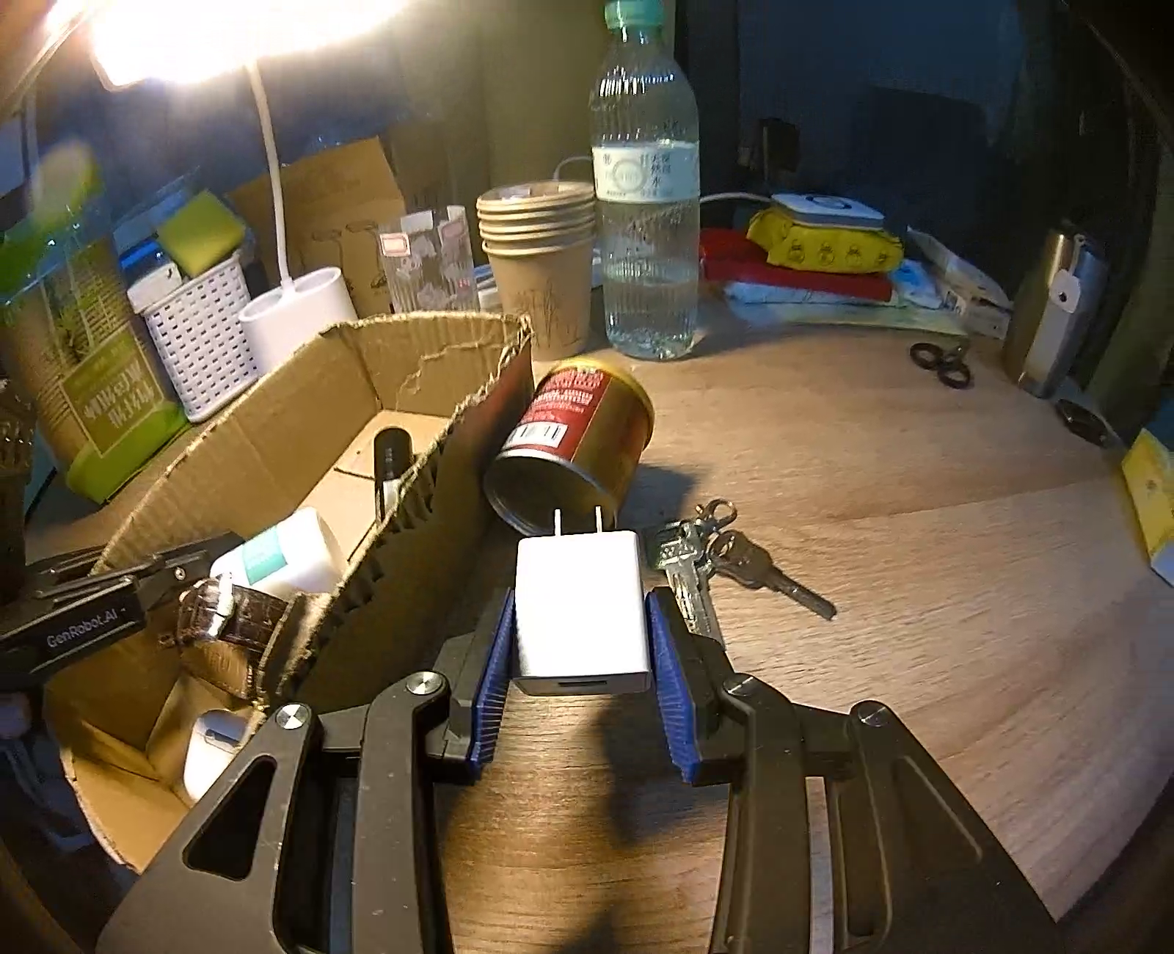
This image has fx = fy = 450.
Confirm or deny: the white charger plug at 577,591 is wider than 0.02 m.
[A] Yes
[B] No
A

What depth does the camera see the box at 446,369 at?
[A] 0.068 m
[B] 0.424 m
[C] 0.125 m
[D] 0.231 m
D

